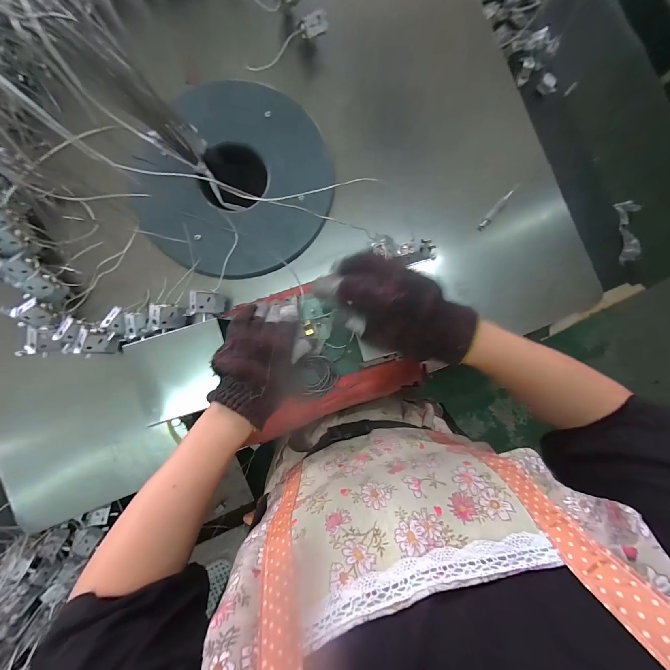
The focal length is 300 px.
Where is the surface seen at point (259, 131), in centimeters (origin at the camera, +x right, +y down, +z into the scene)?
(-12.6, -33.9, 49.5)

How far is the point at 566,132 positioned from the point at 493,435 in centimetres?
117.8

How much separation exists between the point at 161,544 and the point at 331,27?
0.757 metres

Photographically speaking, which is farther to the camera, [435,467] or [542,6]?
[542,6]

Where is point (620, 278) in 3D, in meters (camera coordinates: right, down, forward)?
(0.736, -0.145, 0.768)

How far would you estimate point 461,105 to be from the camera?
505 millimetres

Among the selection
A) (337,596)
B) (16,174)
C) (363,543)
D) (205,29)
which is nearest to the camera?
(337,596)

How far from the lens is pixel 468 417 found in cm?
139.4

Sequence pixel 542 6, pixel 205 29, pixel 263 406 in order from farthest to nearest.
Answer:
1. pixel 542 6
2. pixel 205 29
3. pixel 263 406

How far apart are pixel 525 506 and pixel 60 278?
631 mm

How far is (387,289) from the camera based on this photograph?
0.286m

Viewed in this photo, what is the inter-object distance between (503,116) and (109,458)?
950 mm

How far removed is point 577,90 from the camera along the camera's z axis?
2.619 ft

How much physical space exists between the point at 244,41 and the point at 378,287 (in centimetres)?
56.7

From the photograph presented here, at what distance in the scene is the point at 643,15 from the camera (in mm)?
1275

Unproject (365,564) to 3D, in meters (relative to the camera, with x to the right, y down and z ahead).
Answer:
(0.020, 0.150, 0.195)

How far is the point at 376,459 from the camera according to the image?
0.930 ft

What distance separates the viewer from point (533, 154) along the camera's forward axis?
1.538ft

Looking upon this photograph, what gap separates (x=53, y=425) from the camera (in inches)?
21.20

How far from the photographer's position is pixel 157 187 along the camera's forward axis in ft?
1.455

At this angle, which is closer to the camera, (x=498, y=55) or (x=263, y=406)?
(x=263, y=406)

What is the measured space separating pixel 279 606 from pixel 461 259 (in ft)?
1.766

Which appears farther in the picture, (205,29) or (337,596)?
(205,29)
